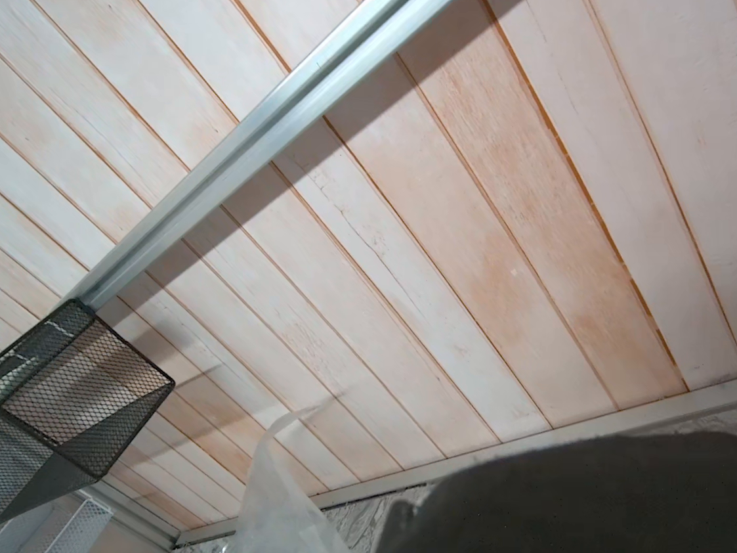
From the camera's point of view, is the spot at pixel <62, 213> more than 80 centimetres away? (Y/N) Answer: N
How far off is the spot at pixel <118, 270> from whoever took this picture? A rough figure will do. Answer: Approximately 0.45 metres.
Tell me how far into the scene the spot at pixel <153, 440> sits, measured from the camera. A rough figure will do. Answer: About 0.72 metres from the camera.
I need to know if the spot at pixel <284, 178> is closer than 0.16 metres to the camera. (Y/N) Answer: N
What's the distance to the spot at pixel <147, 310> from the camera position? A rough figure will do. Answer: 0.55 metres.
